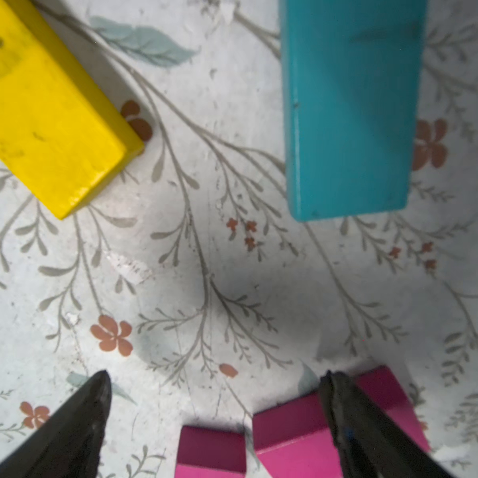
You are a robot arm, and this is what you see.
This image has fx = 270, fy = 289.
<question>In the end effector's frame, what displacement reaches the yellow brick @ column 8, row 95? Round it.</question>
<answer>5 centimeters left, 9 centimeters up and 1 centimeter forward to reach the yellow brick @ column 8, row 95.</answer>
<question>Measure the sideways offset of the teal brick @ column 347, row 107 from the jaws. Round it.</question>
<answer>3 centimeters right or so.</answer>
<question>From the tips of the fingers, how far is it to the short magenta brick @ column 209, row 451? Round it.</question>
<answer>roughly 4 centimeters</answer>
<question>Which direction along each gripper axis, and how far, to get the fingertips on the long magenta brick @ column 294, row 426? Round it.</question>
<answer>You'd move 3 centimeters right, 2 centimeters down and 0 centimeters forward.</answer>
